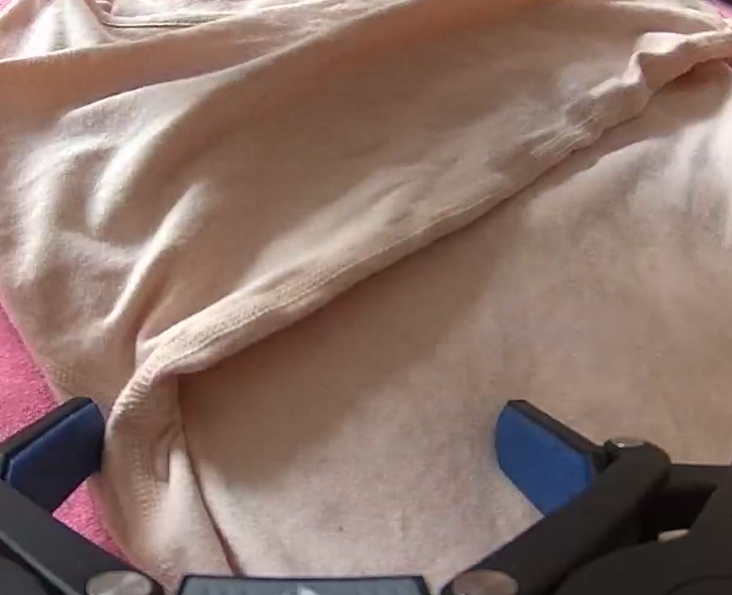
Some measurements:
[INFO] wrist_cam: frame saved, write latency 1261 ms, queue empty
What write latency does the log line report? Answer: The log line reports a write latency of 1261 ms.
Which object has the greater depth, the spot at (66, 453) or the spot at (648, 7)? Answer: spot at (648, 7)
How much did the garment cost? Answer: The photo can't tell me that.
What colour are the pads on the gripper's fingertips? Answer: Blue.
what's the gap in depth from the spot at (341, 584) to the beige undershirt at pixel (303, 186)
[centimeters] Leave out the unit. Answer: 11.6
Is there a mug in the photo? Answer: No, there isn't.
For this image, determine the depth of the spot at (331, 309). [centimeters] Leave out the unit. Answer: 16.5
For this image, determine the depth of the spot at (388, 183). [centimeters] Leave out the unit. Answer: 18.6
